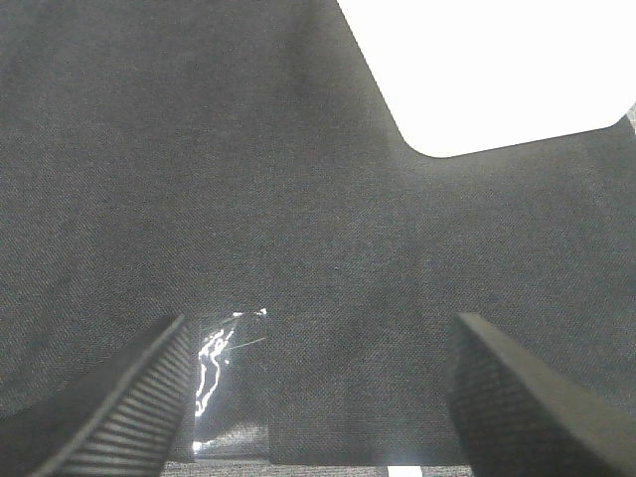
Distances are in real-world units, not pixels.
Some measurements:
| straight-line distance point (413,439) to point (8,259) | 31.3cm |
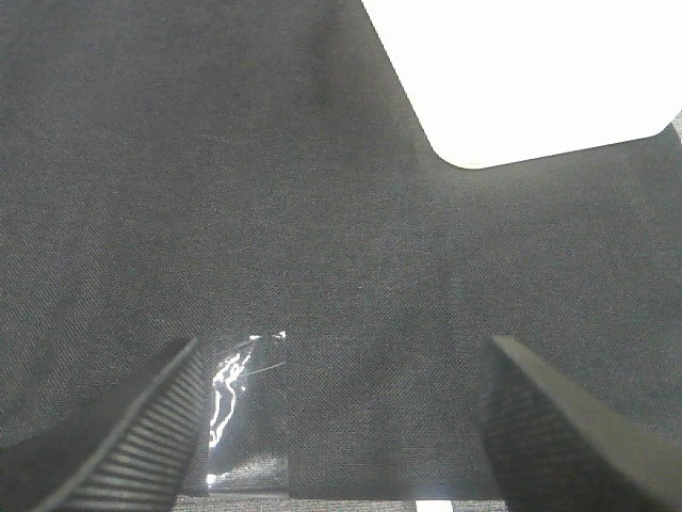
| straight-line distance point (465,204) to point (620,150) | 15.3cm |
